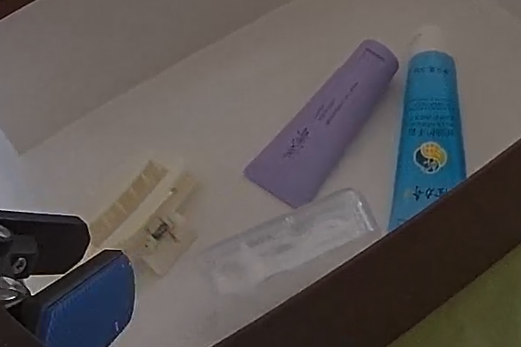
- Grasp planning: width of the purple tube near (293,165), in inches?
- The purple tube near (293,165): about 1.4 inches.
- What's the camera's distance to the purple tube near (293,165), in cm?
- 38.7 centimeters, roughly.
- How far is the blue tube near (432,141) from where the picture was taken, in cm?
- Maybe 38.0 centimeters.
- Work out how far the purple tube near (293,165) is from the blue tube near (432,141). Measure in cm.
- Around 8.2 centimeters, point to point.
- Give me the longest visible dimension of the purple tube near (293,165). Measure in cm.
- Estimated 11.3 centimeters.
